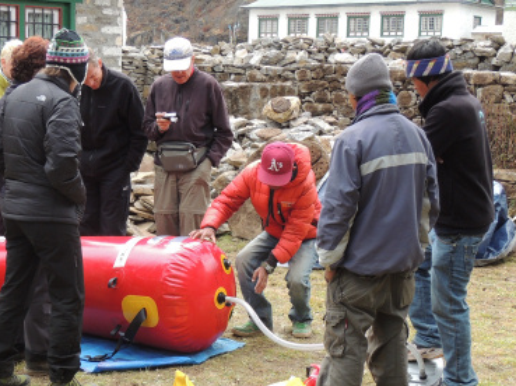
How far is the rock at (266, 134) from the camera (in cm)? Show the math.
Opposite edges: (255, 134), (281, 130)
Physical size: about 35.2 cm
Size in pixels = sqrt((281 - 255)^2 + (134 - 130)^2) = 26 px
Focal length: about 830 px
Depth = focal length * physical size / size in pixels = 830 * 35.2 / 26 = 1123.7 cm
